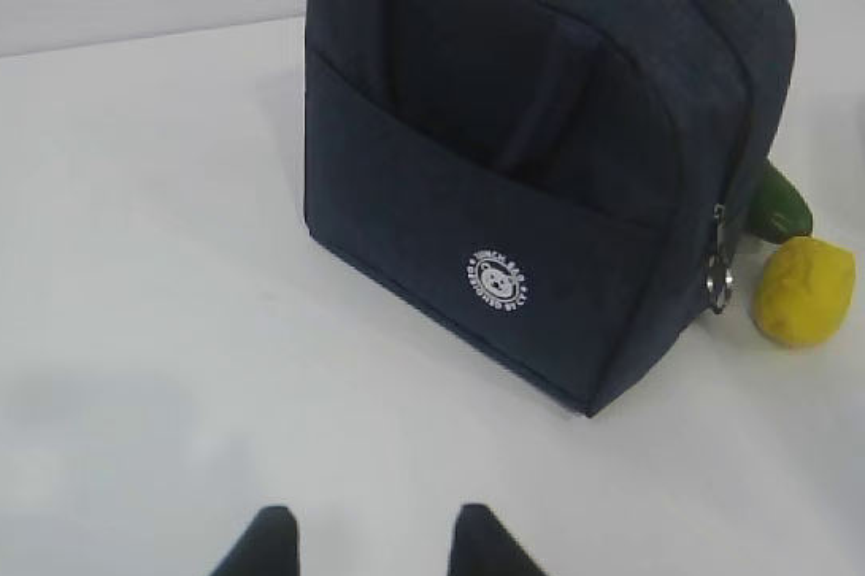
What horizontal direction, left or right, takes the lemon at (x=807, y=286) to the round white logo in this picture?
a) left
b) right
Answer:
a)
Considering only the image's vertical axis, to reach the bag at (x=538, y=167), which way does the lemon need to move?
a) down
b) up
Answer:
b)
Compared with the bag at (x=538, y=167), which side is the lemon on in the image, left or right?
a) left
b) right
Answer:
b)
